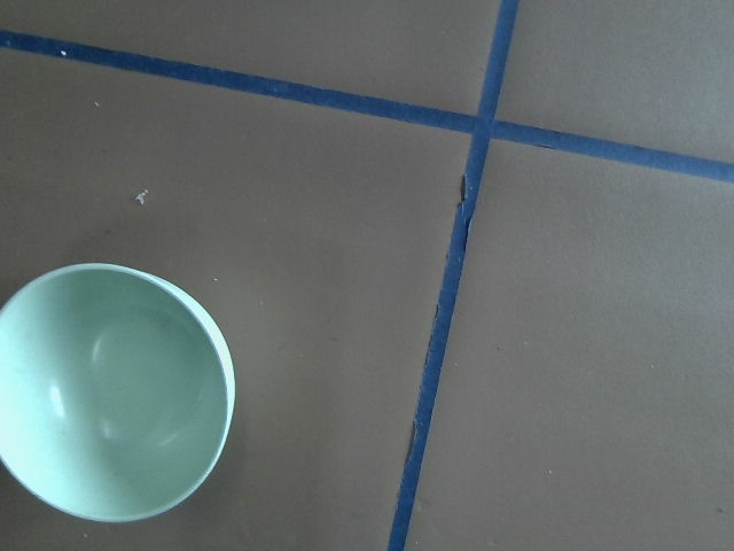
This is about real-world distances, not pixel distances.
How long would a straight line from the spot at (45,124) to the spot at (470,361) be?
11.4 inches.
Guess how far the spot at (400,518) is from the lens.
12.8 inches.
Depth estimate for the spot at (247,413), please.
12.8 inches.
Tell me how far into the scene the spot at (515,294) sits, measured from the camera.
12.1 inches.
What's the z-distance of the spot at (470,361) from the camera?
12.3 inches.
